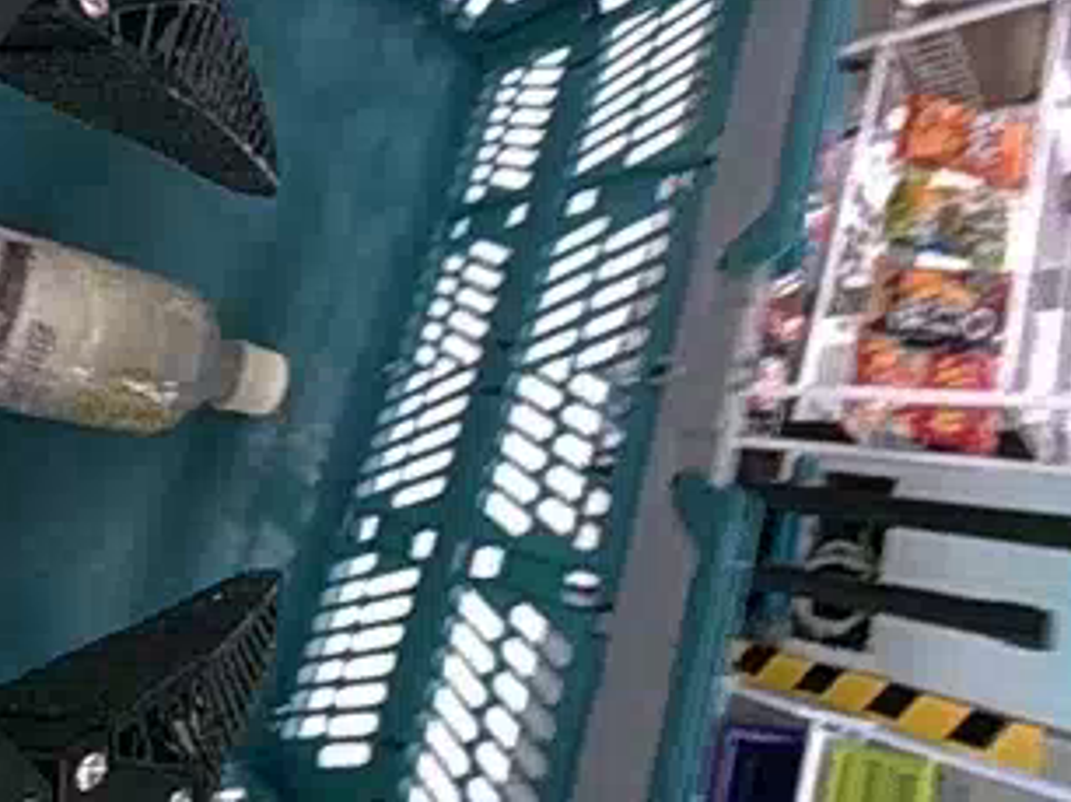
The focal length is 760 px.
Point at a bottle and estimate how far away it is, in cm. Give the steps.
Position in the image: (110, 344)
Opposite edges: (94, 425), (125, 267)
Apparent size = sqrt((125 - 94)^2 + (425 - 267)^2) = 161 px
Real size ≈ 6.2 cm
Distance from the camera = focal length * real size / apparent size = 760 * 6.2 / 161 = 29.3 cm
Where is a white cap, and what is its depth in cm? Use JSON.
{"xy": [257, 393], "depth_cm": 35.4}
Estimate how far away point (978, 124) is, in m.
1.36
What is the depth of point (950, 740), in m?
1.67
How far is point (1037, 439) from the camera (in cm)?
109.9
